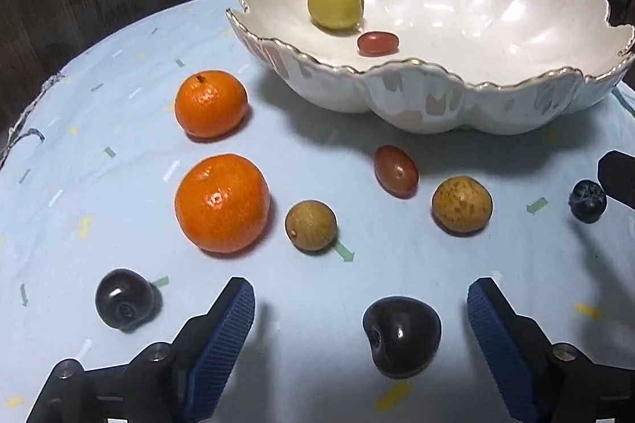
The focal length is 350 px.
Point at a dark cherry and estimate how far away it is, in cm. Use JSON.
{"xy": [400, 336], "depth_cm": 10.8}
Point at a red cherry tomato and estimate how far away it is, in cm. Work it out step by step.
Pixel: (377, 43)
Opposite edges: (356, 44), (399, 44)
Size in pixels = 399 - 356 = 43 px
Physical size ≈ 3.1 cm
Distance = focal length × physical size / size in pixels = 350 × 3.1 / 43 = 25.2 cm
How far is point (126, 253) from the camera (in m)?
0.151
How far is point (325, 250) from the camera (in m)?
0.154
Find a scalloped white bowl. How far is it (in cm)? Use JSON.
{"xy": [479, 100], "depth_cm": 13.5}
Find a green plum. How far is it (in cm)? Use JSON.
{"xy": [335, 4], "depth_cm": 24.7}
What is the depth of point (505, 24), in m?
0.274
